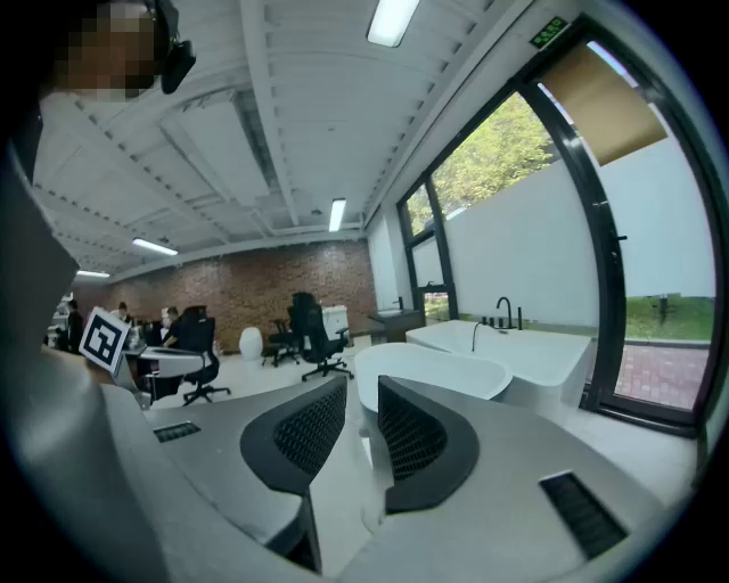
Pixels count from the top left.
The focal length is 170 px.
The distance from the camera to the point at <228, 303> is 235.3 in.
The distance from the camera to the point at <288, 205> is 181.8 in.
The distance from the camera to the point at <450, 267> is 137.5 in.
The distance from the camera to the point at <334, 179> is 169.1 in.
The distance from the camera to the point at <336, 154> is 133.3 in.
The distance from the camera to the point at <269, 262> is 256.6 in.
